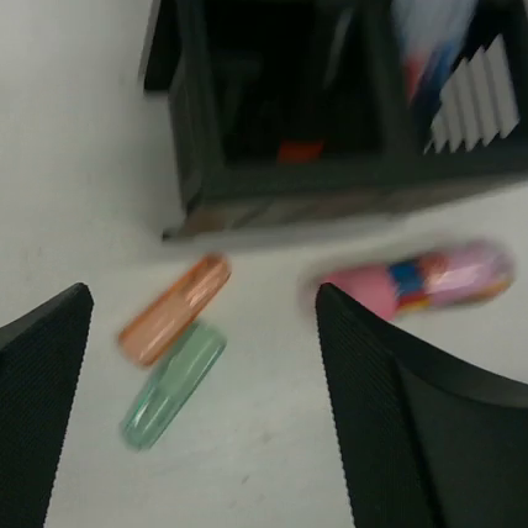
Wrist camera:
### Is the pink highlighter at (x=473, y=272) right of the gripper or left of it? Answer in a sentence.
With the gripper as reference, the pink highlighter at (x=473, y=272) sits to the right.

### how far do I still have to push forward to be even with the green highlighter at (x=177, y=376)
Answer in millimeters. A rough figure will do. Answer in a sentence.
Counting only the direction the gripper points, the green highlighter at (x=177, y=376) is ahead of the jaw tips by 45 mm.

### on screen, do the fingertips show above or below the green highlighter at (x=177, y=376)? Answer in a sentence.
In the photo, the fingertips are above the green highlighter at (x=177, y=376).

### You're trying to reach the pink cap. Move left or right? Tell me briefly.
Measured against the claw, the pink cap lies right.

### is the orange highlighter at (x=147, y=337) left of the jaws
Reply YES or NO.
YES

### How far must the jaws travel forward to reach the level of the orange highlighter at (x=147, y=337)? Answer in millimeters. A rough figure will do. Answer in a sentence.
The remaining forward travel before the fingers are even with the orange highlighter at (x=147, y=337) is 62 mm.

